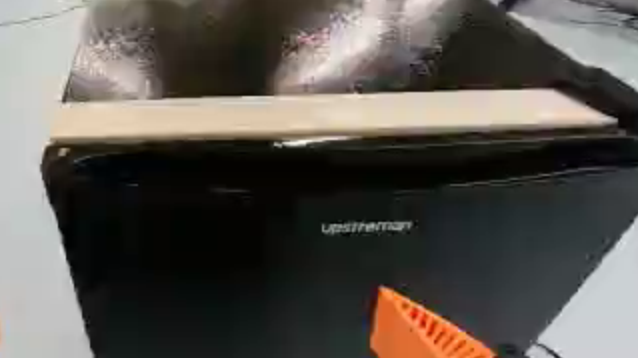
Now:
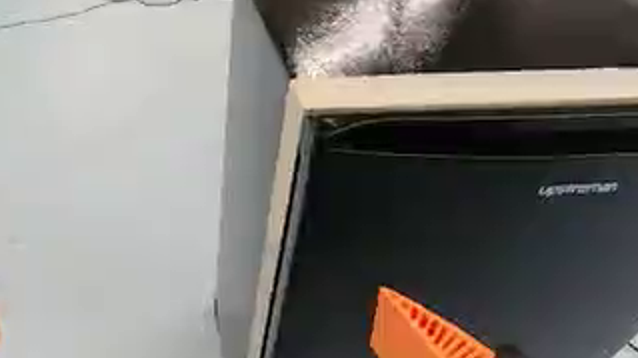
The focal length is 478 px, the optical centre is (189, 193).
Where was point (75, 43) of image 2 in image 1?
[44, 46]
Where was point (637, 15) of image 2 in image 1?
[496, 30]
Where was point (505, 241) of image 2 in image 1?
[302, 279]
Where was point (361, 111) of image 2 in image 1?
[108, 142]
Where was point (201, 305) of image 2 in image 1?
hidden
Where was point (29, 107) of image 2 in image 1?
out of view
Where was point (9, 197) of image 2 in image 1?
out of view
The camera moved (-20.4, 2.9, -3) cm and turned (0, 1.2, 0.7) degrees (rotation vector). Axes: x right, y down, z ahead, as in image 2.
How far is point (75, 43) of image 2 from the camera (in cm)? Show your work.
Same point in image 1: (44, 46)
Lens distortion: small
Corrected for the turn = (44, 46) rotated by (0, -1.2, -0.7) degrees = (31, 47)
Shift in x = 31 − 75 = -44 px
Pixels from centre = 31 − 189 = -158 px
Depth = (focal length × move right − pixels from centre × move ahead) / shift = (478 × (-20.4) − (-158) × (-3)) / (-44) = (-9751.2 − 474) / (-44) = -10225.2 / (-44) = 232.4 cm
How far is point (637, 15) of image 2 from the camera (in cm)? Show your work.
Same point in image 1: (496, 30)
Lens distortion: too large to triangulate
Estimated depth ≈ 53.9 cm
